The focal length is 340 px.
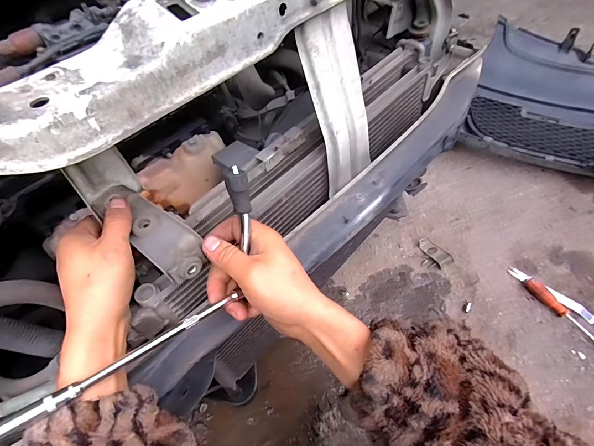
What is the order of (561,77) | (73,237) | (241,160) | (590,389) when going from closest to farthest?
(73,237), (241,160), (590,389), (561,77)

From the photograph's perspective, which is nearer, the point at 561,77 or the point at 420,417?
the point at 420,417

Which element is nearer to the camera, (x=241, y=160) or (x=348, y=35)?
(x=348, y=35)

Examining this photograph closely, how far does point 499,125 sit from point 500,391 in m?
1.219

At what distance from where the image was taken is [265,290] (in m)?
0.281

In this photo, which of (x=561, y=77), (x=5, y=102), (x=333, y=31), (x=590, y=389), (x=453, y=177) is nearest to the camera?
(x=5, y=102)

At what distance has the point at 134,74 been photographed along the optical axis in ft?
0.763

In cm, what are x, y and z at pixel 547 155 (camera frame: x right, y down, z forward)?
(83.1, -22.4, 113.0)

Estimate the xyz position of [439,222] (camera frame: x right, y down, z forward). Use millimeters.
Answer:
(449, -1, 1076)

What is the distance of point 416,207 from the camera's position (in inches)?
44.14

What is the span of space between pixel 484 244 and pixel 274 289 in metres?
0.926

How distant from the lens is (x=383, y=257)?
1029 mm

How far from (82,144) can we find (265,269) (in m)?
0.160

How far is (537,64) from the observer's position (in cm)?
132.1

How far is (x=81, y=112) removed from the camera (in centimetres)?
21.8

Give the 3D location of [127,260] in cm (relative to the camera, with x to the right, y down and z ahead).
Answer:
(-14.3, 3.2, 28.8)

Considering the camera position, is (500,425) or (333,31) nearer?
(500,425)

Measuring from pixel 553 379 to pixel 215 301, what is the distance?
33.65 inches

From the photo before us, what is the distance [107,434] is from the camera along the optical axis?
0.756 feet

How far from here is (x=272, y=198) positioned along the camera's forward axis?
395 mm

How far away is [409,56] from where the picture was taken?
55.4 cm

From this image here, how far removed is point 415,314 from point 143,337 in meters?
0.765

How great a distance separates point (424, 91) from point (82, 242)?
1.766ft
